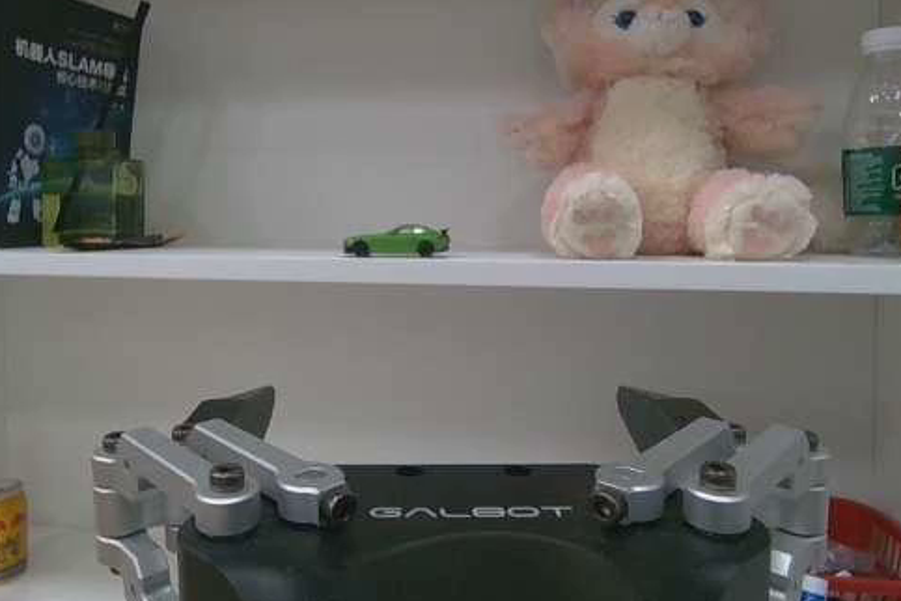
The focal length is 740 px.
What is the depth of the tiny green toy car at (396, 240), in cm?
56.6
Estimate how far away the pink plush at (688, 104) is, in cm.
57.9
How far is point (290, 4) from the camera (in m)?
0.802
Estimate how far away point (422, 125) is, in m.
0.772
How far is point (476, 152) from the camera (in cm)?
75.9
